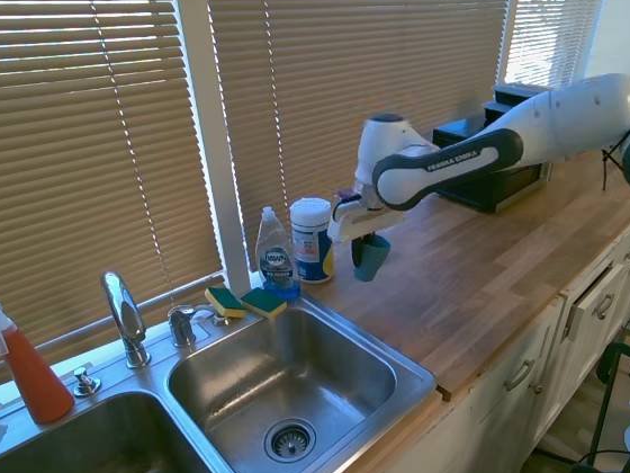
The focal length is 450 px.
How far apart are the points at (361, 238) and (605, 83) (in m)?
0.53
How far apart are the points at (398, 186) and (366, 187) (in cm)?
14.3
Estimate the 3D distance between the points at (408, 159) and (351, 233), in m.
0.23
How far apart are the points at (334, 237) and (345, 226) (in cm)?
3.1
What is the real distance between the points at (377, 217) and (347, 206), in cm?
9.6
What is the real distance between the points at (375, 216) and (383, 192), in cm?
18.6
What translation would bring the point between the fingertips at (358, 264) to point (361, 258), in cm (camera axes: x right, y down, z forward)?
0.7, -1.3, -2.2
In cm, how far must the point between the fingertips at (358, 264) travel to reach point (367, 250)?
4.3
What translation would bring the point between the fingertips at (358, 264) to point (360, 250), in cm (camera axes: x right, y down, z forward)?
0.4, -3.1, -4.1
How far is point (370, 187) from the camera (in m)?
0.91
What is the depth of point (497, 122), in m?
0.73
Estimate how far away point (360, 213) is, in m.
0.94
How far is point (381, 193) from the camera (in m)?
0.80
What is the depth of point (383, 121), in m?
0.85
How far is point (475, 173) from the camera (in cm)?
73.3
